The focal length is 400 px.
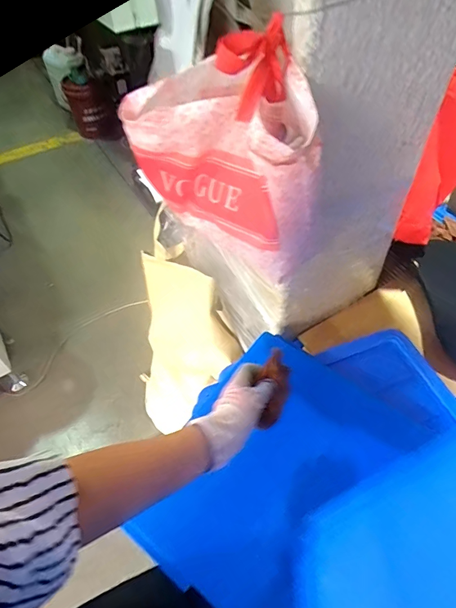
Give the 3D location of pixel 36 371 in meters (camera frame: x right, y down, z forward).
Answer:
(-0.771, 0.270, 1.589)

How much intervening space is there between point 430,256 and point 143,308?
1.283 metres

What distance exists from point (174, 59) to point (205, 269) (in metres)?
0.612

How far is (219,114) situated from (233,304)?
64.3 cm

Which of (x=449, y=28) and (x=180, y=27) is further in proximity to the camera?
(x=180, y=27)

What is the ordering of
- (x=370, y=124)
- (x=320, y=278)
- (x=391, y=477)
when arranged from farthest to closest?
(x=320, y=278) → (x=370, y=124) → (x=391, y=477)

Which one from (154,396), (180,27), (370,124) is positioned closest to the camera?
(370,124)

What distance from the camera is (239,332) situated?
3.812ft

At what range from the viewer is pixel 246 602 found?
0.594 m

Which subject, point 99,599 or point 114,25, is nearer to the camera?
point 99,599

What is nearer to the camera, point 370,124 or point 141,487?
point 141,487

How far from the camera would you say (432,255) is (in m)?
0.930

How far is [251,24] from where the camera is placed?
0.599 meters

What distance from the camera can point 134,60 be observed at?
2227mm

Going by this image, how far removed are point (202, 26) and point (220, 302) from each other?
0.647 meters

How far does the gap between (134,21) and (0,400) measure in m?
1.743

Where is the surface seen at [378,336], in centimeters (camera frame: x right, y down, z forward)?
(33.0, 7.1, 86.8)

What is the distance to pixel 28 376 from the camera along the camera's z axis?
5.230ft

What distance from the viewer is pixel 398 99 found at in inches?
23.62

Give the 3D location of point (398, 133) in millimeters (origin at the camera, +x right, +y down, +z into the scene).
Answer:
(280, -280, 648)

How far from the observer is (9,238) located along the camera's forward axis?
7.711 ft

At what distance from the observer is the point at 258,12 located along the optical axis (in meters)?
0.738

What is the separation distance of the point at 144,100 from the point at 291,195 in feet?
0.768
